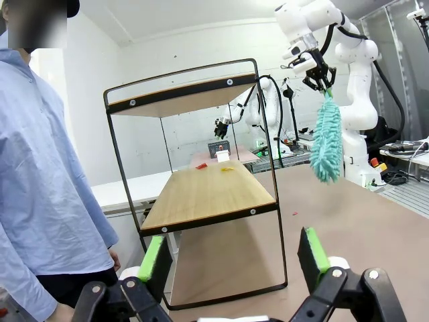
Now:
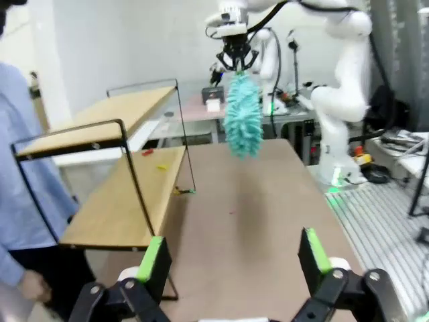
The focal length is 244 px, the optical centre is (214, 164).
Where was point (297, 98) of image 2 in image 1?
[298, 142]
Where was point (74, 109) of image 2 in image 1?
[83, 165]
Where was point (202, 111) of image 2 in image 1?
[212, 163]
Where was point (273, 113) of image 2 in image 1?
[281, 156]
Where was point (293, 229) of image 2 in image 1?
[357, 212]
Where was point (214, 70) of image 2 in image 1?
[220, 122]
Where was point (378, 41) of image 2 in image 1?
hidden
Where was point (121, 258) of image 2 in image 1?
[193, 268]
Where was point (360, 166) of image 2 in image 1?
[380, 173]
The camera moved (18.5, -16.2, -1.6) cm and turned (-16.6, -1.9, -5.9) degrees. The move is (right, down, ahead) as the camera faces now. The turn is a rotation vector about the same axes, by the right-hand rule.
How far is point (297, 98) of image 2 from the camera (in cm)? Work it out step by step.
Same point in image 1: (298, 142)
Lens distortion: too large to triangulate
Estimated depth: about 225.2 cm
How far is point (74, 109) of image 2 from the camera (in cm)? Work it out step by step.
Same point in image 1: (83, 165)
Lens distortion: too large to triangulate
Estimated depth: about 181.6 cm
